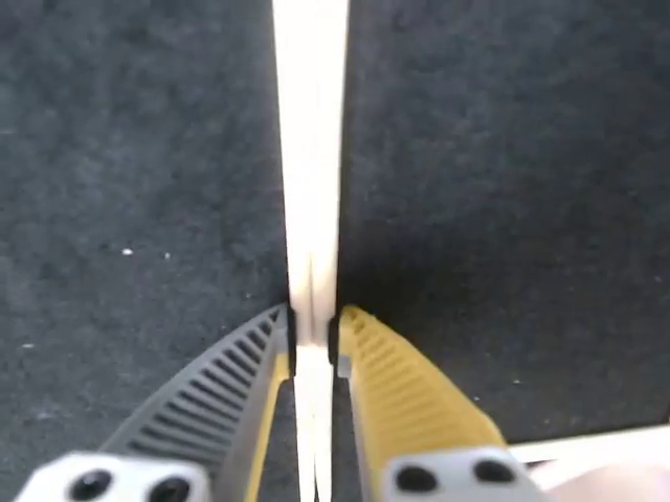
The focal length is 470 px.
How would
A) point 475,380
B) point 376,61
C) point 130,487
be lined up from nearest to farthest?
point 130,487
point 376,61
point 475,380

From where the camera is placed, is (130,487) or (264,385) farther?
(264,385)

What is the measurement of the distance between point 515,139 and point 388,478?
74mm

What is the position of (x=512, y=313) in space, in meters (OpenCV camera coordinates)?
(0.056, 0.020, 0.141)

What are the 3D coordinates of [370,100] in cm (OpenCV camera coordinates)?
(1.0, -3.1, 10.3)

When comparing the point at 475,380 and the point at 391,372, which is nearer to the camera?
the point at 391,372

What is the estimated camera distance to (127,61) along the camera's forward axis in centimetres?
9.4

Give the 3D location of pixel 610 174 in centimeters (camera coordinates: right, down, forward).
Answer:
(6.5, -1.6, 10.8)

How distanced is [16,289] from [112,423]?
0.070 metres

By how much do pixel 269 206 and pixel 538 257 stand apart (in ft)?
0.235

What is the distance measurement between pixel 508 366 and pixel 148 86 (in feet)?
0.440

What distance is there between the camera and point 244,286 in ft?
0.429

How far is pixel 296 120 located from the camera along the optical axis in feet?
0.336

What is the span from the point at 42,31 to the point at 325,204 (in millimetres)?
67

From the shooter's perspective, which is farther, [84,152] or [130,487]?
[84,152]

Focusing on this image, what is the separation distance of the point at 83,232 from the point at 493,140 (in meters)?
0.103

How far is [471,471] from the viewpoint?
0.244ft

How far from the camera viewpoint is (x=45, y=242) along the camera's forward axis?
125 mm

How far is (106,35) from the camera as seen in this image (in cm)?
9.1

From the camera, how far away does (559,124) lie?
0.102 meters

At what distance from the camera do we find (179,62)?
0.094m

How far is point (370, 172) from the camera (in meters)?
0.114

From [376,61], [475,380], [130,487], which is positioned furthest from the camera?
[475,380]
